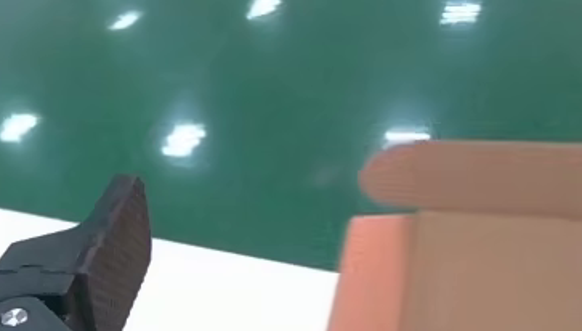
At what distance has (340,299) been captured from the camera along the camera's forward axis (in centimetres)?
53.4

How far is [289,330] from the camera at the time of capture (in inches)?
21.08

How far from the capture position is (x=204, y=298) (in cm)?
58.1

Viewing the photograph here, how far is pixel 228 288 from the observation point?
0.58 metres

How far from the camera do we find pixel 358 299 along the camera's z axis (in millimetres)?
530

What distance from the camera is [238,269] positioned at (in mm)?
592
